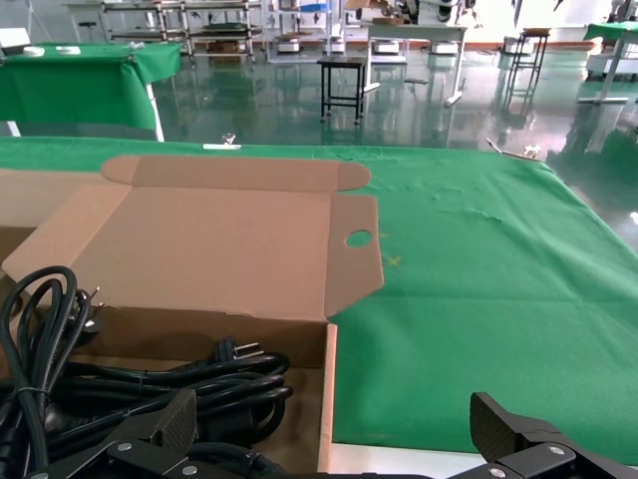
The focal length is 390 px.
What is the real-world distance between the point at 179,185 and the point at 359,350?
0.878 ft

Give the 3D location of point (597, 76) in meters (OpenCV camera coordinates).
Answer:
(2.751, -1.639, 3.837)

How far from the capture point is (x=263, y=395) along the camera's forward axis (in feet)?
0.804

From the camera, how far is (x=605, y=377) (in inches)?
11.91

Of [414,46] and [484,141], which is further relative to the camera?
[414,46]

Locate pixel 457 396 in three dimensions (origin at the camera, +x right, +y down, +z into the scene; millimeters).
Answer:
(103, 117, 293)

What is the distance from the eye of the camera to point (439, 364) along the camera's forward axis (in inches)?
12.51

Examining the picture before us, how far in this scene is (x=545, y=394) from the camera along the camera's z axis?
29.2 cm

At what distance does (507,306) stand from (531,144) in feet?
8.455

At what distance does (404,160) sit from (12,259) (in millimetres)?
554

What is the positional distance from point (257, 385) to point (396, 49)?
15.663 ft

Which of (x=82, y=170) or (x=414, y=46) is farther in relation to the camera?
(x=414, y=46)

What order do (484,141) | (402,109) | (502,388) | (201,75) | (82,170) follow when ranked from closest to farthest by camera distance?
(502,388) < (82,170) < (484,141) < (402,109) < (201,75)

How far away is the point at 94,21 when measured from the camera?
5218 millimetres

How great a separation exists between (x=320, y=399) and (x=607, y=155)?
2.830 metres

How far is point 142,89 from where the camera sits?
1.766 m

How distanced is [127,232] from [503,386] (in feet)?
1.176

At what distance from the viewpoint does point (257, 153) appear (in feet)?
2.351

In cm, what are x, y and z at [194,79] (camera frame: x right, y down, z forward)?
(-139.4, -179.1, 429.8)

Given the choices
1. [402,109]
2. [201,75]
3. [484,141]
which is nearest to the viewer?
[484,141]

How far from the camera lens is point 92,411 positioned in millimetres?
250

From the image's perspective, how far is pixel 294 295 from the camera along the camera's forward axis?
308 millimetres
